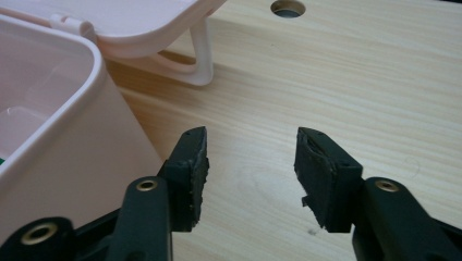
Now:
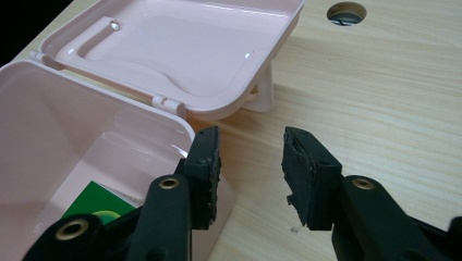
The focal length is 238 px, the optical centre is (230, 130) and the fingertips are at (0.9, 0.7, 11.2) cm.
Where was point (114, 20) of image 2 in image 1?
out of view
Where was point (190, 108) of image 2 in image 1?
[100, 34]
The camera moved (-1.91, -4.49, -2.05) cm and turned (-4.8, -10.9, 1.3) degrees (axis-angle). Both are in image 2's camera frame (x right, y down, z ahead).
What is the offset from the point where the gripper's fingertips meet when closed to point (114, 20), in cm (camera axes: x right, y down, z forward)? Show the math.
Same point in image 1: out of view, so can't triangulate
Depth by eye ≈ 25.8 cm
Right of the camera ≈ -12.7 cm
Down from the camera ≈ -12.1 cm
From the fingertips = (right, down, depth) - fingertips = (-12.7, -12.1, 25.8) - (0.9, 0.7, 11.2) = (-13.6, -12.8, 14.6) cm
Is that point where the fingertips would close? no
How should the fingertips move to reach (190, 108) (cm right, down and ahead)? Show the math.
Same point in image 1: (100, 34)
Lens distortion: small
Without the rotation = (100, 34) rotated by (4.8, 10.9, -1.3) degrees = (148, 21)
Parallax in y = 21 - 108 = -87 px
Pixels from centre = 21 - 130 = -109 px
Depth = (focal length * move down - pixels from centre * move ahead) / parallax = (238 * (-4.49) - (-109) * (-2.05)) / (-87) = (-1068.62 - 223.45) / (-87) = -1292.07 / (-87) = 14.9 cm
Right of the camera = (x - centre x) * depth / focal length = (190 - 230) * 14.9 / 238 = -2.5 cm
Down from the camera = (y - centre y) * depth / focal length = (108 - 130) * 14.9 / 238 = -1.4 cm
From the fingertips = (right, down, depth) - fingertips = (-2.5, -1.4, 14.9) - (0.9, 0.7, 11.2) = (-3.4, -2.1, 3.7) cm
Is that point where the fingertips would close? no
